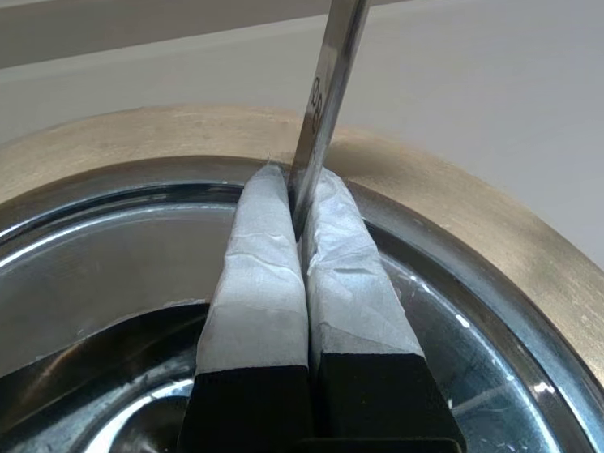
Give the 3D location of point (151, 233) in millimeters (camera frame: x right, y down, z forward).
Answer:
(-49, 2, 166)

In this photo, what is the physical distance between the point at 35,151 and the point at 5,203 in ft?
0.08

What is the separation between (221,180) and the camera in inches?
6.89

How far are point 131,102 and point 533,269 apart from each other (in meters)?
0.16

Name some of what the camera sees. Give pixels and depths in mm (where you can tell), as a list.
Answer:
- hook-ended ladle handle (337, 38)
- stainless lid (49, 272): 157 mm

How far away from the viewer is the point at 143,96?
210 mm

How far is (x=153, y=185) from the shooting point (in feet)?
0.56

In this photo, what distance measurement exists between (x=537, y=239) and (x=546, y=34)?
0.378 feet

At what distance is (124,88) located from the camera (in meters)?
0.21

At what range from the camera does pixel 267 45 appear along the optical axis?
0.23 m

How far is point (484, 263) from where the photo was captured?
169mm

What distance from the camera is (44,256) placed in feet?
0.52

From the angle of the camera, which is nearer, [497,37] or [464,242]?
[464,242]

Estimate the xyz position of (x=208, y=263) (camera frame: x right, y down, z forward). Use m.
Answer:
(-0.030, 0.012, 0.165)

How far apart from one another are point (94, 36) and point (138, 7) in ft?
0.07

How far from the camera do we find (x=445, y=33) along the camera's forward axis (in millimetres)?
240

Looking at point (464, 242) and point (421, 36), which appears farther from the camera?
point (421, 36)
